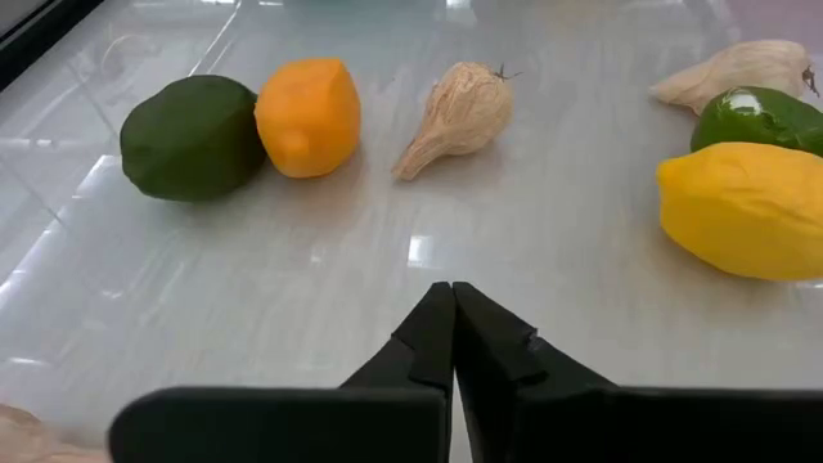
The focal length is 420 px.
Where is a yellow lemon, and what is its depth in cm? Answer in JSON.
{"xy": [741, 188], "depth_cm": 15.3}
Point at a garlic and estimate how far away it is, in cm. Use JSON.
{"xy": [467, 116], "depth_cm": 20.5}
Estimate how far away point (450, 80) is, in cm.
20.8
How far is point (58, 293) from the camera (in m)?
0.20
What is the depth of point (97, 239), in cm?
21.3
